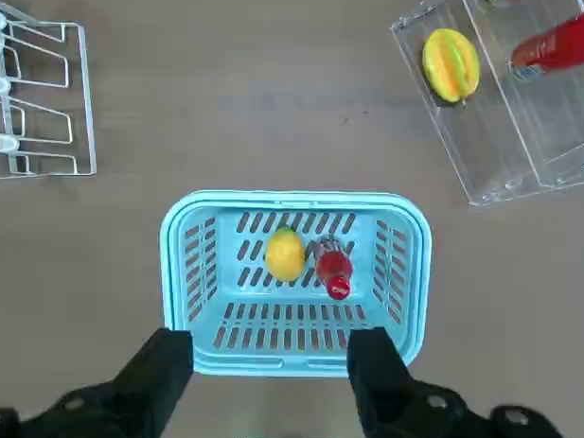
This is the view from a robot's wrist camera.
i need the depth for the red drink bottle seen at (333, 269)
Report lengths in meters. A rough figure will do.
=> Looks like 0.46 m.
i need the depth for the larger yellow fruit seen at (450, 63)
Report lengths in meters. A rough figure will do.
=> Looks like 0.50 m.
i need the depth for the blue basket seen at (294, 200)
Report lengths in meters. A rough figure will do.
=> Looks like 0.43 m.
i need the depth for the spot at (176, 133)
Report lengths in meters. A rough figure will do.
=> Looks like 0.59 m.
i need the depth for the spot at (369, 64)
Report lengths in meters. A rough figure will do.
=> Looks like 0.56 m.
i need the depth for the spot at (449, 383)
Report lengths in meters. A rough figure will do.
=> Looks like 0.66 m.
